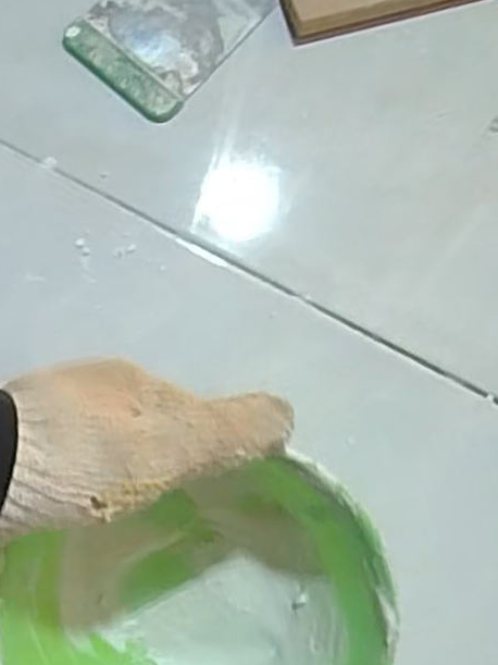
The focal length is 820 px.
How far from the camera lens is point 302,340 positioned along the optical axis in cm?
44.7

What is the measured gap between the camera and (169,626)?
40.5 cm

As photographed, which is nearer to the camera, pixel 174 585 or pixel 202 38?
pixel 174 585

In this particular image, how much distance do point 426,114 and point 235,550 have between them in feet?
0.879

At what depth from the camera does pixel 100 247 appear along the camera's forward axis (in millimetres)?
444

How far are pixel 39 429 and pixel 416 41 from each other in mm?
333

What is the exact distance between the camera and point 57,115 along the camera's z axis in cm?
45.6

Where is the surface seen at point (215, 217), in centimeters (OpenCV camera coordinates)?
(-1.9, -6.4, 45.3)

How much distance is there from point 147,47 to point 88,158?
7.6cm

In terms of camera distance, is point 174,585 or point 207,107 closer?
point 174,585

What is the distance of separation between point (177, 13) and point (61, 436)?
11.56 inches

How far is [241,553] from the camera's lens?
0.400 metres

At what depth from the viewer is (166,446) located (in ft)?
0.975

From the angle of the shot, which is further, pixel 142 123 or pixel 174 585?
pixel 142 123

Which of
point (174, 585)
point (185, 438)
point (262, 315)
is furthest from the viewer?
point (262, 315)

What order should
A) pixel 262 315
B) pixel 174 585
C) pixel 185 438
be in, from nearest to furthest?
pixel 185 438 → pixel 174 585 → pixel 262 315

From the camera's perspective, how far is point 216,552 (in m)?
0.400

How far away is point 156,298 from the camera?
448mm

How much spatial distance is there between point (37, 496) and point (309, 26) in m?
0.324

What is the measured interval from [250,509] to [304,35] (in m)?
0.273

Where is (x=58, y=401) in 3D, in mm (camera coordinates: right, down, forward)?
(-71, 25, 300)

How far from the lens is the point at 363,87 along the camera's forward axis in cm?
47.6

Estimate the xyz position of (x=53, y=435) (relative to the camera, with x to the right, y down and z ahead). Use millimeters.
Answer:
(-69, 36, 285)
